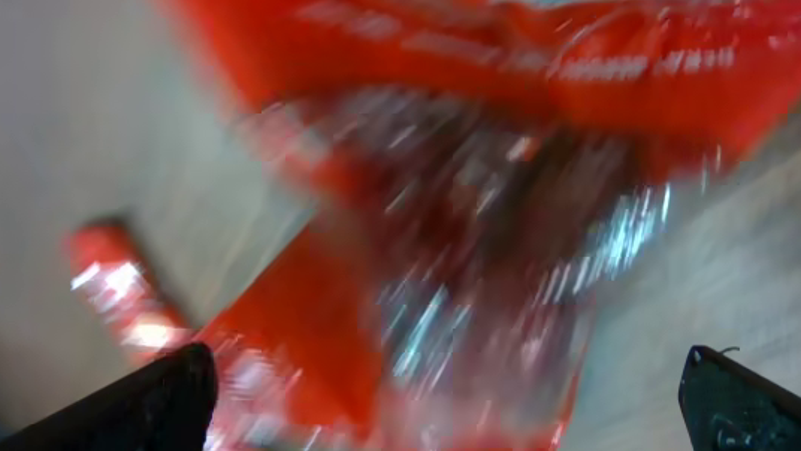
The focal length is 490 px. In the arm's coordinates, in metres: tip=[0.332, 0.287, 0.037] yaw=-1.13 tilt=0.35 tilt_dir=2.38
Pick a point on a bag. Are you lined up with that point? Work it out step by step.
Bag: pixel (468, 191)
Where the gripper would land: (496, 252)
Offset right in the image: about -0.008 m
Offset up in the image: about 0.017 m
Image right, in the arm's axes = (cos(yaw), sin(yaw)) = (cos(-1.13), sin(-1.13)) = (0.427, -0.904)
Image up, in the arm's axes = (-sin(yaw), cos(yaw)) = (0.904, 0.427)
Move = offset right * image right + offset up * image up = -0.008 * (0.427, -0.904) + 0.017 * (0.904, 0.427) = (0.012, 0.014) m
Target = tip + move = (0.332, 0.287) + (0.012, 0.014) = (0.344, 0.301) m
Length of the move = sqrt(0.012^2 + 0.014^2) = 0.018 m
Lined up (within 0.02 m)? 0.018 < 0.02, so yes
